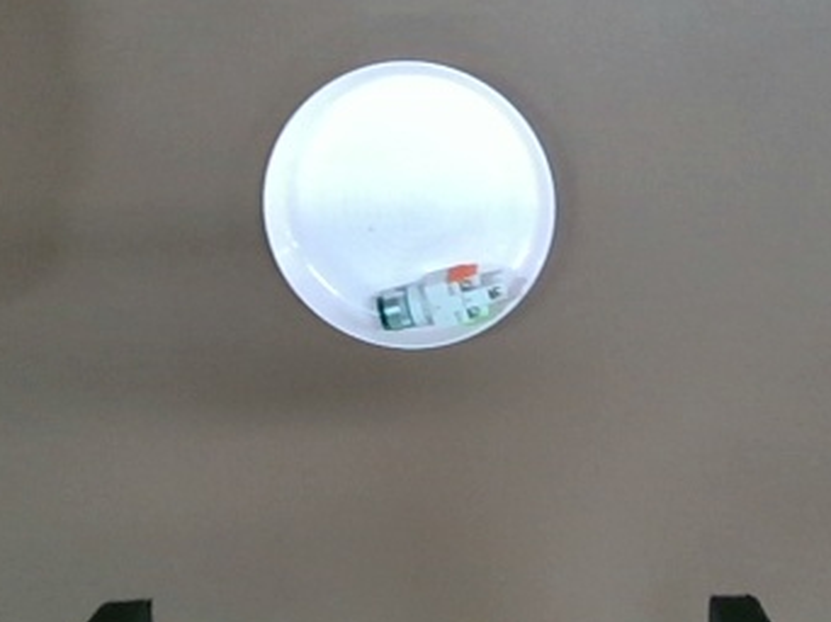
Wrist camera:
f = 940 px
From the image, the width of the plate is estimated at 18.5 centimetres.
